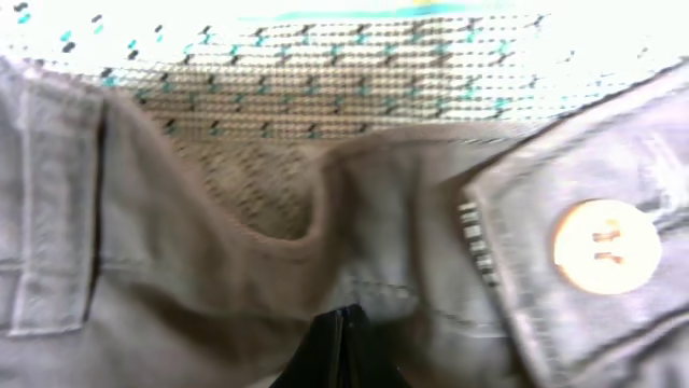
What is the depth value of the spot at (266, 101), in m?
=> 0.121
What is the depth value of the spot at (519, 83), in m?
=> 0.110
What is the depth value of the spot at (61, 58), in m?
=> 0.130
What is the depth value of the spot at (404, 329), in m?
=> 0.115
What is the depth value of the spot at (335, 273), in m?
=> 0.118
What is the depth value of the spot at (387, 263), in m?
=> 0.116
